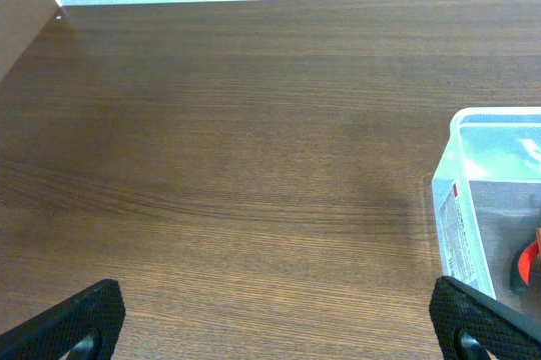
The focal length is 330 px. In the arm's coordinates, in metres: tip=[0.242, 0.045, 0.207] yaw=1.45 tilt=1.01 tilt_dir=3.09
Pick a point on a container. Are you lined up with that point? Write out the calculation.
Container: at (520, 159)
Going straight down, the gripper lands at: (304, 350)
Offset right in the picture ≈ 0.216 m
Offset up in the picture ≈ 0.162 m
Picture right, in the arm's axes = (cos(yaw), sin(yaw)) = (cos(1.45), sin(1.45)) = (0.121, 0.993)
Picture up, in the arm's axes = (-sin(yaw), cos(yaw)) = (-0.993, 0.121)
Move = offset right × picture right + offset up × picture up = 0.216 × (0.121, 0.993) + 0.162 × (-0.993, 0.121) = (-0.135, 0.234) m
New position = tip + move = (0.242, 0.045) + (-0.135, 0.234) = (0.107, 0.279) m
Length of the move = √((-0.135)² + 0.234²) = 0.270 m
Lined up (within 0.02 m)? 0.270 ≥ 0.02, so no
